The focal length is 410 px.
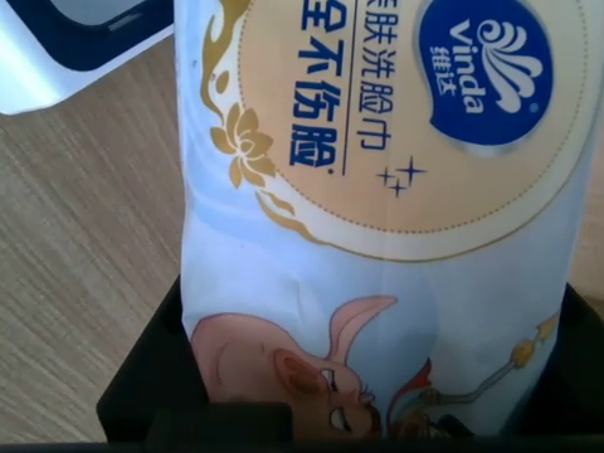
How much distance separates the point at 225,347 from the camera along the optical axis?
0.07 m

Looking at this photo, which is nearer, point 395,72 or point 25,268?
point 395,72

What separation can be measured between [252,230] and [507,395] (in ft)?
0.18

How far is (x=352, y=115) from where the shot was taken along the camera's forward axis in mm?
63

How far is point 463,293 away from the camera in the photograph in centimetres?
6.8

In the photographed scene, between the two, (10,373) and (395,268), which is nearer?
(395,268)

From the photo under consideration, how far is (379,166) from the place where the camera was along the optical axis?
64mm

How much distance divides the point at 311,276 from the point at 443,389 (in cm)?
3.1

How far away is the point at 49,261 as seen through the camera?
0.20 m

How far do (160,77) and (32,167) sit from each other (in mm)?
80

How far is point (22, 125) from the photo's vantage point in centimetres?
18.5

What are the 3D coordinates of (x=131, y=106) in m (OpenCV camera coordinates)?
(-0.090, -0.063, 0.219)

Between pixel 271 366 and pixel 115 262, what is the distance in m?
0.18

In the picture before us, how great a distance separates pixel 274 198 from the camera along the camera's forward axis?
67 mm

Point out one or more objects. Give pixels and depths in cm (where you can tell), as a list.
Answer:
- pack (383, 176): 6.4 cm
- scanner (30, 50)

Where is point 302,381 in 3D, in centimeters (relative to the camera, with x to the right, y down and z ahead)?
(0.0, 2.7, 7.2)

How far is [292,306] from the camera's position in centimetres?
7.0
